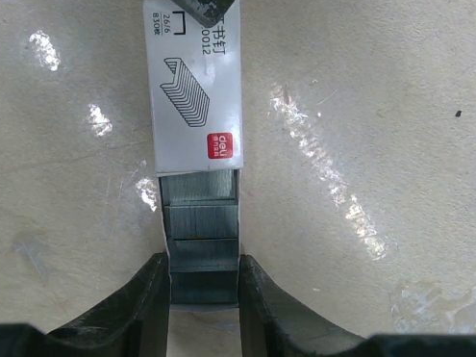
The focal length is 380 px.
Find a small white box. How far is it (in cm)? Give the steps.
Position in the image: (193, 60)
Opposite edges: (150, 87), (241, 85)
Span in the image = √((241 - 150)² + (87 - 85)²) = 91 px
True span ≈ 2.9 cm
Depth = focal length × true span / span in the image = 380 × 2.9 / 91 = 12.1 cm
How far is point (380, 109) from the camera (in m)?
0.138
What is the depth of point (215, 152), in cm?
12.6
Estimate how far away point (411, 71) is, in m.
0.135
